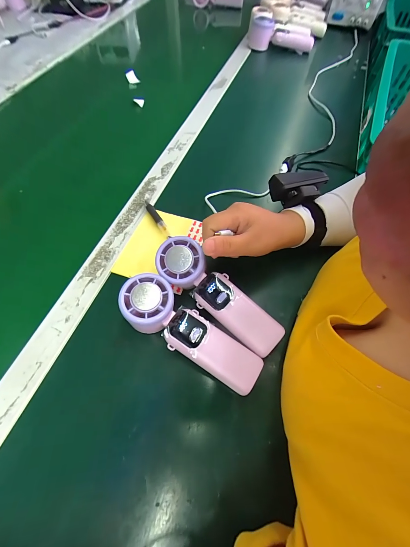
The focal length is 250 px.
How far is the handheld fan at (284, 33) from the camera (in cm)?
64.5
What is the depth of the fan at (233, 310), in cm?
27.6
